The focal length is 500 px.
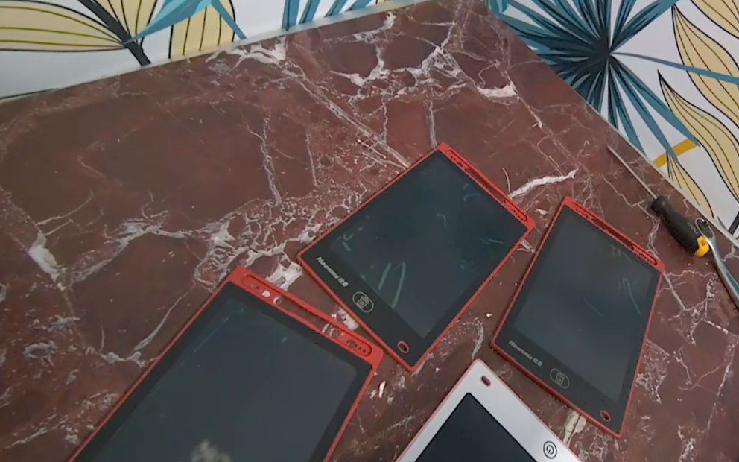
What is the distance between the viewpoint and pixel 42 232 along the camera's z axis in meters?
0.463

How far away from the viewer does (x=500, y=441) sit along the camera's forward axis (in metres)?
0.423

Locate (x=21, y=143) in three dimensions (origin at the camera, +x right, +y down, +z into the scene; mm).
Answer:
(-288, -74, 503)

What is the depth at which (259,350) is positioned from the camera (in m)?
0.435

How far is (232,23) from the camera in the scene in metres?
0.625

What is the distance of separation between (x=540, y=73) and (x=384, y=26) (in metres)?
0.242

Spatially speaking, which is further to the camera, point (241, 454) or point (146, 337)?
point (146, 337)

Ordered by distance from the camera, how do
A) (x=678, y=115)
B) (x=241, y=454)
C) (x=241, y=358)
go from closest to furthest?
(x=241, y=454), (x=241, y=358), (x=678, y=115)

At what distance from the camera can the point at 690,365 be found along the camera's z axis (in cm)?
49.0

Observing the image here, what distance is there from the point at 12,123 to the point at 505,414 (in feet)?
1.610

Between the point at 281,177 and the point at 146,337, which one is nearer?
the point at 146,337

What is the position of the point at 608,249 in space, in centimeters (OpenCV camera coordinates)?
(28.3, 2.2, 55.1)

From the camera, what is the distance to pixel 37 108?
52.2 cm

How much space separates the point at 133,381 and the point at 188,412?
0.044 metres

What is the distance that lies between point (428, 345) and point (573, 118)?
0.405 meters

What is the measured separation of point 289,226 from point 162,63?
0.833 feet

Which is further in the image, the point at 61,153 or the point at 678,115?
the point at 678,115

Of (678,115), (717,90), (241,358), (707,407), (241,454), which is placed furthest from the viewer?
(678,115)

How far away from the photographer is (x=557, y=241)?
544 mm

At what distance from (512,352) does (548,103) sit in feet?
1.219

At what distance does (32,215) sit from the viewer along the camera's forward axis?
1.541ft

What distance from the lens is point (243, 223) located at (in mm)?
495

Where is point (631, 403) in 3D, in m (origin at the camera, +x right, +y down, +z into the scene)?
(0.255, 0.158, 0.458)
